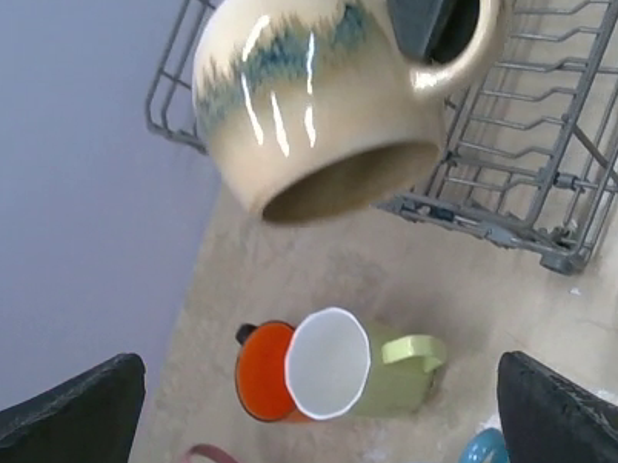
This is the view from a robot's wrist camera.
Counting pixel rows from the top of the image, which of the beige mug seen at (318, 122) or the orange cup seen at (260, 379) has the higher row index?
the orange cup
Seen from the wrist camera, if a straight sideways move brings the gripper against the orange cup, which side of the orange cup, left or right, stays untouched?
left
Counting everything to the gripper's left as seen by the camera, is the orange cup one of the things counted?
yes
